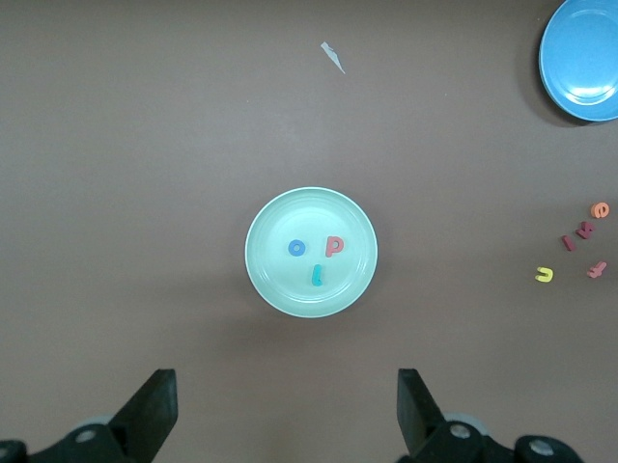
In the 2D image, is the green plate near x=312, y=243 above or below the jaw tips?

In the 2D image, the green plate near x=312, y=243 is above the jaw tips.

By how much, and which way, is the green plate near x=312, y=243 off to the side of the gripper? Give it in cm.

1.0 cm right or so.

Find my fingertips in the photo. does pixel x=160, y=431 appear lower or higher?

In the photo, pixel x=160, y=431 appears lower than the fingertips.

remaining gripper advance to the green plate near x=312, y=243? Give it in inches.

Close to 16.4 in.

